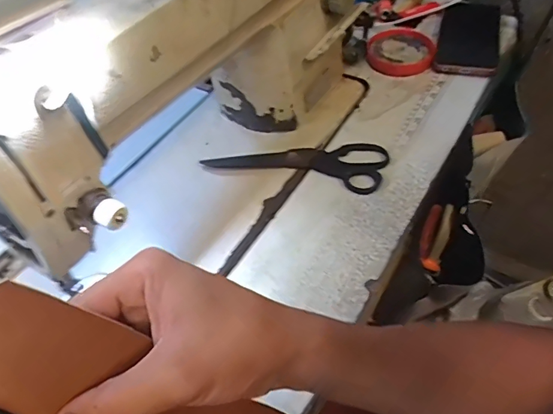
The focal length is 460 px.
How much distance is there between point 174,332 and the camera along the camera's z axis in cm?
21.4

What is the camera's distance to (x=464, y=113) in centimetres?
54.0

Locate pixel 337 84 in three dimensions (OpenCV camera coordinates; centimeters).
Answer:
(7.7, -15.5, 58.3)

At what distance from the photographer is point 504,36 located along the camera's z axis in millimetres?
594

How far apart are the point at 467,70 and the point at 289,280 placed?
34.1 cm

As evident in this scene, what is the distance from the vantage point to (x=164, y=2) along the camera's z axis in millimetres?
313

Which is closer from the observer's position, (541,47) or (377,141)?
(377,141)

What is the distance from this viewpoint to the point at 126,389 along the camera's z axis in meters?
0.20

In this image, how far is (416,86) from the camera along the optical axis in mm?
562

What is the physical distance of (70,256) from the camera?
0.32 m

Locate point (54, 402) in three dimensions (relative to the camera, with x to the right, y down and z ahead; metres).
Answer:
(-0.099, 0.088, 0.206)

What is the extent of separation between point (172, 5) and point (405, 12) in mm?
454

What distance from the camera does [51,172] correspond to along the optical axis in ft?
0.91

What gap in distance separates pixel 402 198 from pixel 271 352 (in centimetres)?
28.2

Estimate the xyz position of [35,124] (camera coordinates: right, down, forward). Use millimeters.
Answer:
(-137, -47, 260)

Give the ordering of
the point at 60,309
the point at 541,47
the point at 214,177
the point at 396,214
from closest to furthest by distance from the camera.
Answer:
the point at 60,309 < the point at 396,214 < the point at 214,177 < the point at 541,47

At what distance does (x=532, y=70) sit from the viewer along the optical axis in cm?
70.9

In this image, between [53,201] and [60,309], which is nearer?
[60,309]

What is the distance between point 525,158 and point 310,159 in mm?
621

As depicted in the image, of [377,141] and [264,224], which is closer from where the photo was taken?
[264,224]

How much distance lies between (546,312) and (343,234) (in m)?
0.67

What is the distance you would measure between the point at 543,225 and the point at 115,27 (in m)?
1.05

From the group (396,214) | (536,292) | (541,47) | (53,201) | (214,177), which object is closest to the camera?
(53,201)
